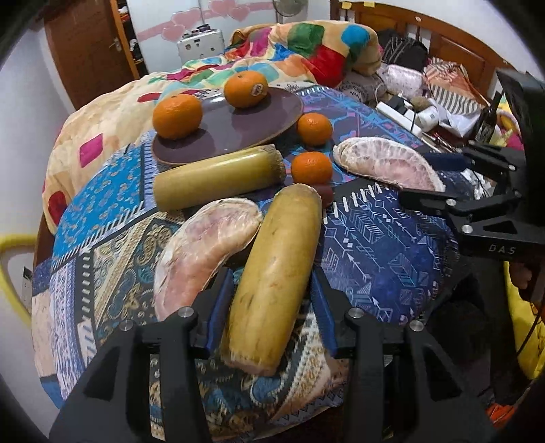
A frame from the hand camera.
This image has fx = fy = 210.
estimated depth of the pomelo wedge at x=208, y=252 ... 0.126 m
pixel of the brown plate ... x=245, y=130
